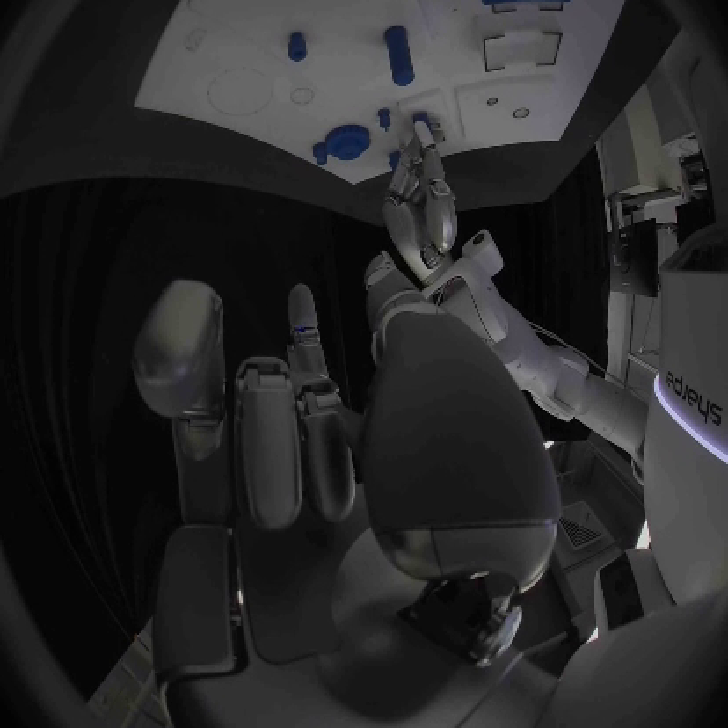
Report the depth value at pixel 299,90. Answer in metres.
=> It's roughly 0.165 metres from the lens.
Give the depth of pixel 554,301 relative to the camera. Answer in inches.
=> The depth is 44.8 inches.
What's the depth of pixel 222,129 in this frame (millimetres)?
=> It's roughly 186 millimetres from the lens.
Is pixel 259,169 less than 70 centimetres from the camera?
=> Yes.
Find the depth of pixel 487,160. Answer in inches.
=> Maybe 13.7 inches.
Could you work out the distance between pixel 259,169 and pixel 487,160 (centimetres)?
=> They're about 41.3 centimetres apart.
